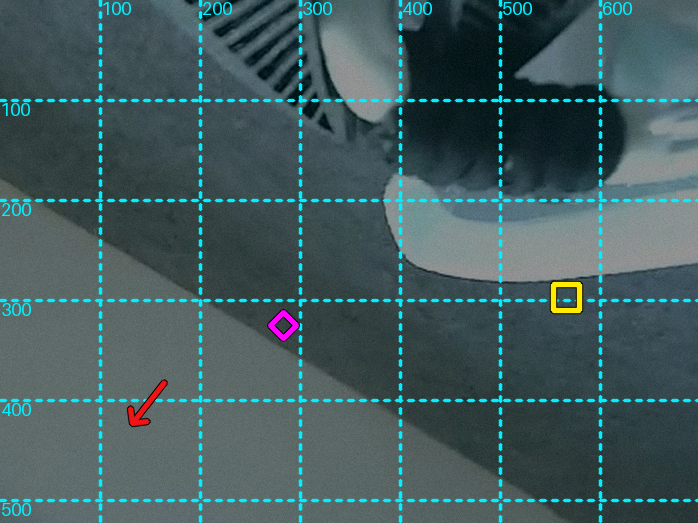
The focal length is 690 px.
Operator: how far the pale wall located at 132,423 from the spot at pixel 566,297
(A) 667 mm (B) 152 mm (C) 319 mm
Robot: (C)
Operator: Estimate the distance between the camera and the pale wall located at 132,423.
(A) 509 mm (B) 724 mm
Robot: (A)
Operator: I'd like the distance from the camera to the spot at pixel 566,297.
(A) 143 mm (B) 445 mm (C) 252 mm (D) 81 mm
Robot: (B)
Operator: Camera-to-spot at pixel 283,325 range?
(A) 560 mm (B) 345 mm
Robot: (A)
